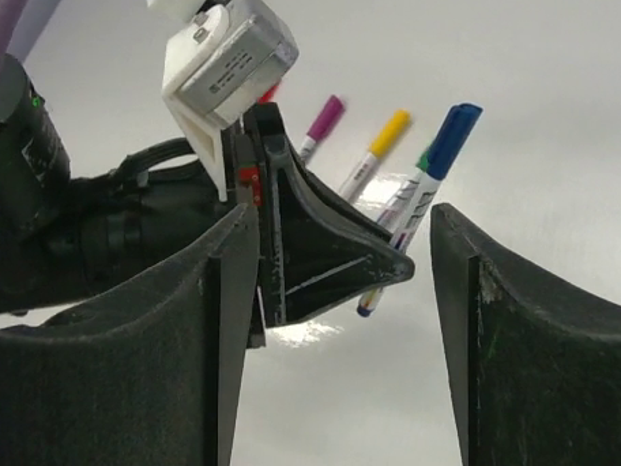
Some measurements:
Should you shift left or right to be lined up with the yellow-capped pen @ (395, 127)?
right

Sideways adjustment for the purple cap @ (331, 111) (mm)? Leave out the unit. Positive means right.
-12

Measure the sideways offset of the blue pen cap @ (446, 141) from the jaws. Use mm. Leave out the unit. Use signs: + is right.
47

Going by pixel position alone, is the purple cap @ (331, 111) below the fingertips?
no

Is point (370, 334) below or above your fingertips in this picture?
below

